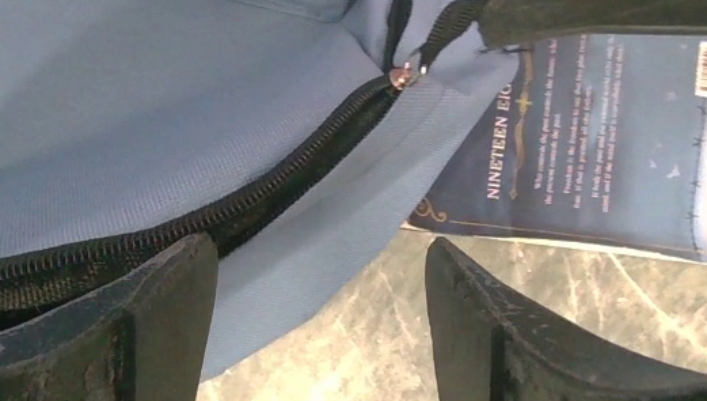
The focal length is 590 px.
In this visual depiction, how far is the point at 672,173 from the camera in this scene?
12.58 inches

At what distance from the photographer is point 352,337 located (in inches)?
12.20

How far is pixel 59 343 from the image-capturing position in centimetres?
8.0

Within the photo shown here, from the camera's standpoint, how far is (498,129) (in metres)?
0.297

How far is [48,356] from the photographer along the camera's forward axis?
73mm

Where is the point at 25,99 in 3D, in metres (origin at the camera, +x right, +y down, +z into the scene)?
(-0.139, -0.042, 0.242)

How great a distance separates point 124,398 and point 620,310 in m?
0.320

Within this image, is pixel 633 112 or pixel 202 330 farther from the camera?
pixel 633 112

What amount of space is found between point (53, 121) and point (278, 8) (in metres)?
0.107

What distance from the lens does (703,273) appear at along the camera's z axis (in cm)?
35.4

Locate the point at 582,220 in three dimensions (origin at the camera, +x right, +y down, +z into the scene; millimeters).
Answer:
(119, 10, 306)

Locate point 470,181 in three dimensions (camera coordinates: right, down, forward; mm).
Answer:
(58, -10, 294)

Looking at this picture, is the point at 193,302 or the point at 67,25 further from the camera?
the point at 67,25

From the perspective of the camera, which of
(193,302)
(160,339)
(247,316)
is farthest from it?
(247,316)

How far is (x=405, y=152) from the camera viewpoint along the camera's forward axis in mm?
231

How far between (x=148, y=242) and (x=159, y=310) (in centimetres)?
7.6

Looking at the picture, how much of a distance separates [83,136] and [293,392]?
0.533 ft

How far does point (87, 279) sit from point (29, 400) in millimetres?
116

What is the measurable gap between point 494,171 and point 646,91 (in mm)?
100

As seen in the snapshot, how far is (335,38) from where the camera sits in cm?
24.3

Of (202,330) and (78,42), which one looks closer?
(202,330)

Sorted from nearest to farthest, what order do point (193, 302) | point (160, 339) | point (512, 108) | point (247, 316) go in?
point (160, 339) → point (193, 302) → point (247, 316) → point (512, 108)

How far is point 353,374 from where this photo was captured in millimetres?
312
